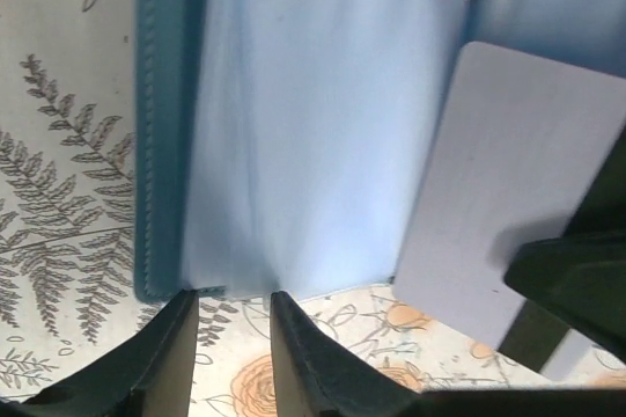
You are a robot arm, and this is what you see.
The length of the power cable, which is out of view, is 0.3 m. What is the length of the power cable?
The power cable is 0.3 m long.
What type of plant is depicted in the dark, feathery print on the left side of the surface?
Fern
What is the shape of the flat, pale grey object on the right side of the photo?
Rectangular
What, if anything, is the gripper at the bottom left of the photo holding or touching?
Possibly the blue item's lower edge
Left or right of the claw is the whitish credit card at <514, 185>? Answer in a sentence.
For the whitish credit card at <514, 185>, it's right.
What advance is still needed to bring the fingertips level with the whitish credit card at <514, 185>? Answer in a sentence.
That'd be 0.6cm.
